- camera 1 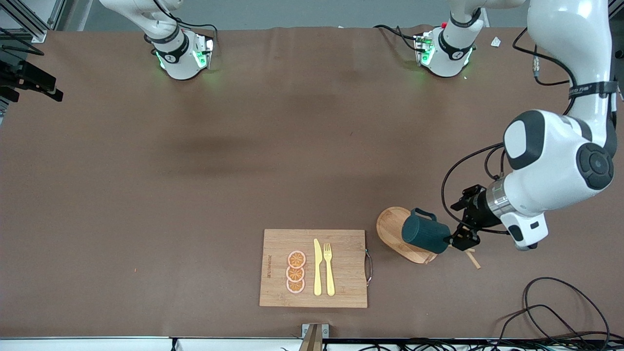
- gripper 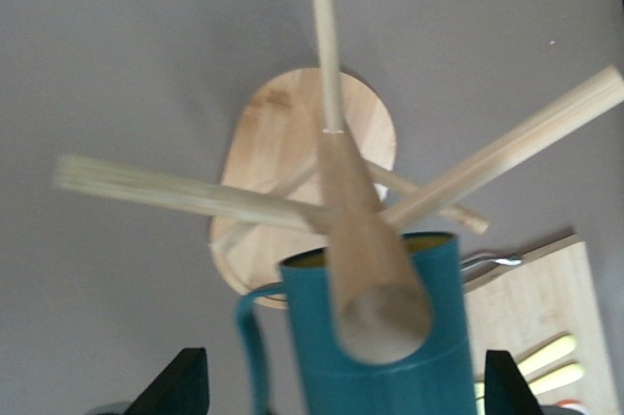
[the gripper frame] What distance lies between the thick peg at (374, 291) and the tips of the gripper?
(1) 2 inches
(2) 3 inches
(2)
